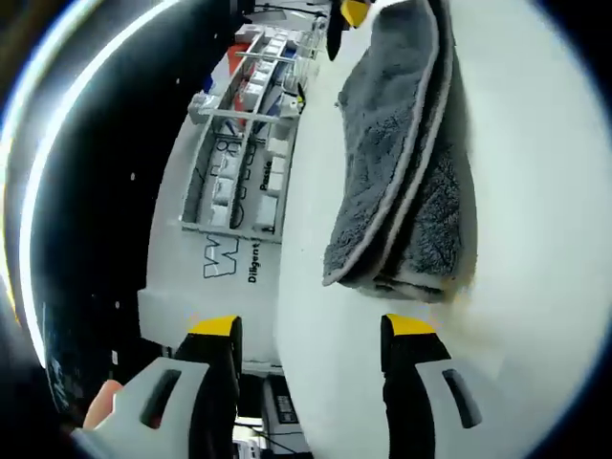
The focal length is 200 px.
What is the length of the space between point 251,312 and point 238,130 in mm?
2687

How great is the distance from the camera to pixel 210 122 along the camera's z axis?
218.3cm

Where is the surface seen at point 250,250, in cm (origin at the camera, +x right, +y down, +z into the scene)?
(-80.8, 27.7, 264.6)

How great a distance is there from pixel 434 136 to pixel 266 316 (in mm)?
2755

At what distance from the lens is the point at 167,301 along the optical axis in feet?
6.86

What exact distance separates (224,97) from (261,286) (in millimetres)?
2782

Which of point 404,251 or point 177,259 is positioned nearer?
point 404,251

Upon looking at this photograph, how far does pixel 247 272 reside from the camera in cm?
258.4

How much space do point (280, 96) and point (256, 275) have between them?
310.2 cm

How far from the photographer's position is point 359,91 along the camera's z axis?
25.8cm

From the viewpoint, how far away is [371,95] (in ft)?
0.49

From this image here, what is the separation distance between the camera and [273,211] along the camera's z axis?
8.128ft

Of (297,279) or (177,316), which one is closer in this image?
(297,279)

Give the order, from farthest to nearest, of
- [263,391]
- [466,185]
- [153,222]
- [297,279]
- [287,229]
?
[153,222]
[263,391]
[287,229]
[297,279]
[466,185]

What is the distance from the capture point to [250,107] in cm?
270.0

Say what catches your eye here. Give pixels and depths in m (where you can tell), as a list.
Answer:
- table [535,238]
- grey towel [406,163]: 0.113 m

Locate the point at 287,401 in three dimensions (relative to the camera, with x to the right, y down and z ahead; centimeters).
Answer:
(-25.3, 191.3, 164.8)

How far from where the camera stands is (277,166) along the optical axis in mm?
2542
